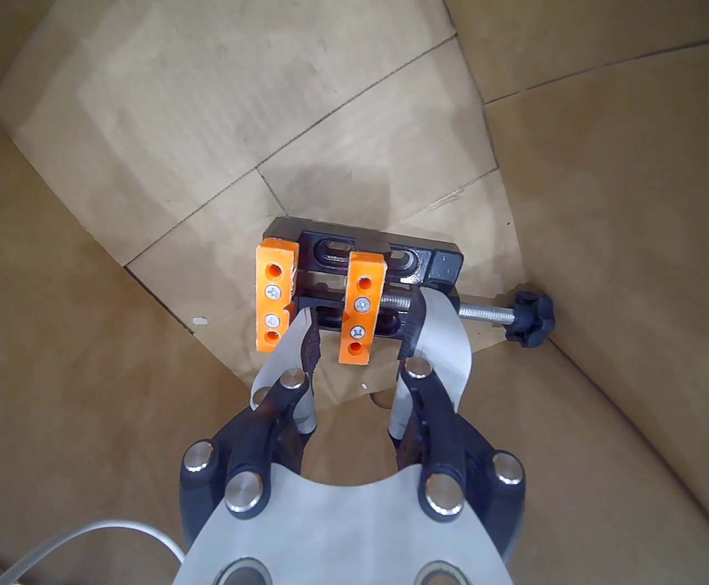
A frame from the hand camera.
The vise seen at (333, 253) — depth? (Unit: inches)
6 inches
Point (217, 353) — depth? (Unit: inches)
8 inches
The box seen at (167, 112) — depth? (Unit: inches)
5 inches
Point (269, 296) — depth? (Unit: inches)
5 inches
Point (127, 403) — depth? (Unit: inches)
6 inches
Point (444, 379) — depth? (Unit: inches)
4 inches
